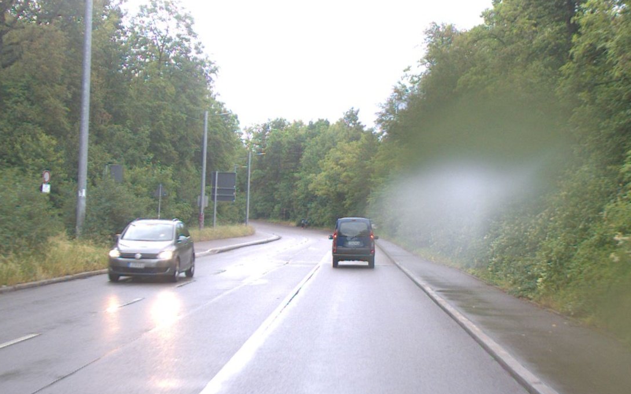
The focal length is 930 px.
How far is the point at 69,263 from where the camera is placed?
82.7 ft

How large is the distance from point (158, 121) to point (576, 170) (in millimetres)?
49158

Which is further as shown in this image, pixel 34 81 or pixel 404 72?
pixel 404 72

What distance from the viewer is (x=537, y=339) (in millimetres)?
11677

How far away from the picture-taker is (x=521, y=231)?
20.8 meters

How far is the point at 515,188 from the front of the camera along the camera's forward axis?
2521 cm

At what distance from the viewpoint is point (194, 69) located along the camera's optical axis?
7052 centimetres

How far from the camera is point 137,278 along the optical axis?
2487 centimetres

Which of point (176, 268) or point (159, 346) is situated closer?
point (159, 346)

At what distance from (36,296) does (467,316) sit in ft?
29.6

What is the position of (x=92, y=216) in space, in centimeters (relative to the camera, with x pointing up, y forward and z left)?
(-65, 3201, 745)

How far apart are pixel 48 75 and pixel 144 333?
1496 inches

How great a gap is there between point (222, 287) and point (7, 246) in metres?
4.97

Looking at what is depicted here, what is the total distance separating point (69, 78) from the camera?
176ft

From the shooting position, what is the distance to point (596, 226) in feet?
52.8

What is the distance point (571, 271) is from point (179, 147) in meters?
58.9

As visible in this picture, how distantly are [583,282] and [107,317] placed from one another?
27.0ft

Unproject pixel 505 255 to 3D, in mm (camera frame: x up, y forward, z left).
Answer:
(-1404, 23479, -4833)

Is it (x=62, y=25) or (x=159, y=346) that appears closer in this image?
(x=159, y=346)

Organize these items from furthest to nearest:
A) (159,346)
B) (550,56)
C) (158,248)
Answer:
(158,248), (550,56), (159,346)

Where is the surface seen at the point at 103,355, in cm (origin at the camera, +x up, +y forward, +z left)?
(-171, 1072, 239)

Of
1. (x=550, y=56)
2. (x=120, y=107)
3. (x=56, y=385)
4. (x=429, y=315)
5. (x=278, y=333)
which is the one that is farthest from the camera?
(x=120, y=107)

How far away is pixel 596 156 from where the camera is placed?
1667 centimetres
